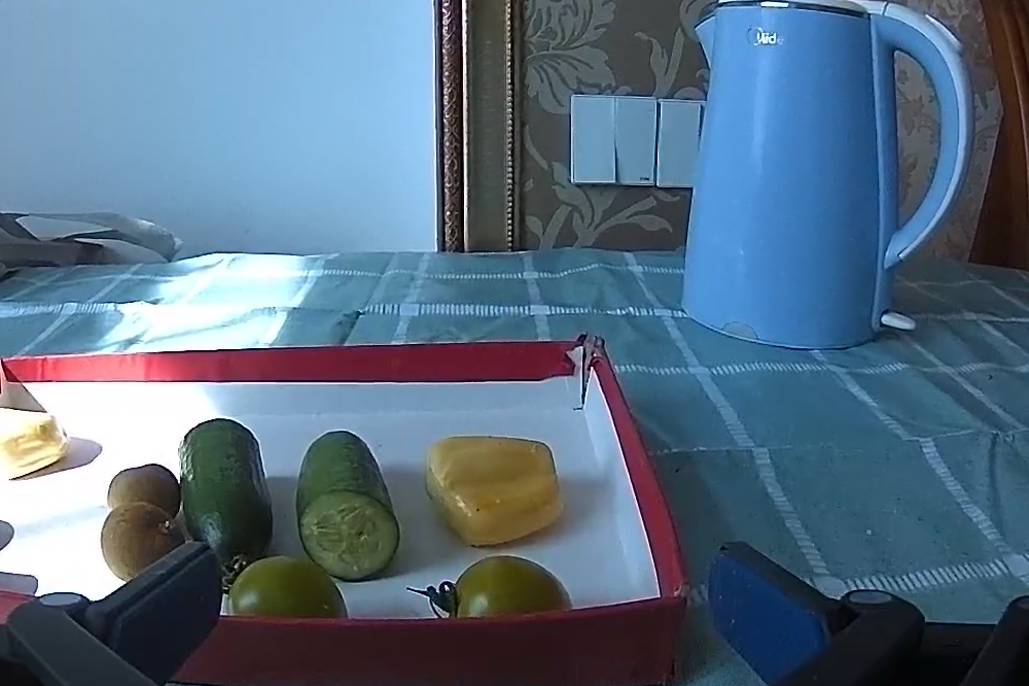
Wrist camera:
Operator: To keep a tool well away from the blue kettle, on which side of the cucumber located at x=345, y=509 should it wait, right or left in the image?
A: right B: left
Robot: B: left
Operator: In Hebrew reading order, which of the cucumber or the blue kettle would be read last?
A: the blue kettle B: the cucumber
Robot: B: the cucumber
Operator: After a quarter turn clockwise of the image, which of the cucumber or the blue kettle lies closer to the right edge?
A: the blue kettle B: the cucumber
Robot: A: the blue kettle
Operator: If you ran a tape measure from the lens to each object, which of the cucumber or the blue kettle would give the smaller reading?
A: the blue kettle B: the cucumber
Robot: B: the cucumber
